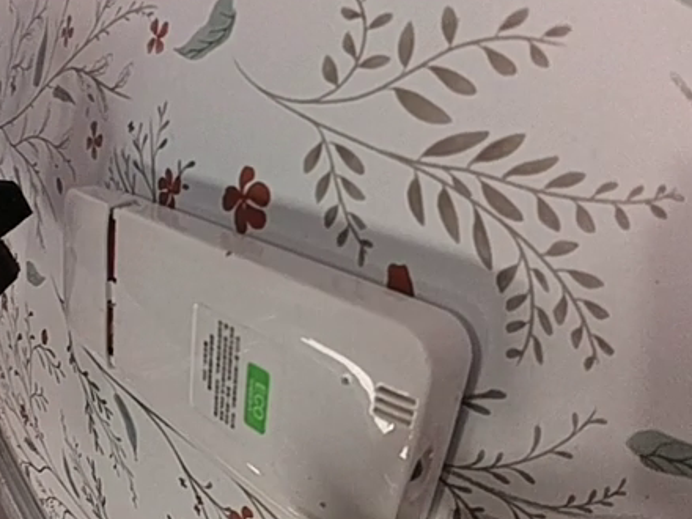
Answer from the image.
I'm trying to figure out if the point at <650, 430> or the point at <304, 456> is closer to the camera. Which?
The point at <650, 430>.
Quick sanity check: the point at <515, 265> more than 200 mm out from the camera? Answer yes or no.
No
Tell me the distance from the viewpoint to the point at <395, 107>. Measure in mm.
I'd estimate 101 mm.
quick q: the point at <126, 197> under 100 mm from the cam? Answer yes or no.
No
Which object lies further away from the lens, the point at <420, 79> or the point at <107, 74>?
The point at <107, 74> is further.
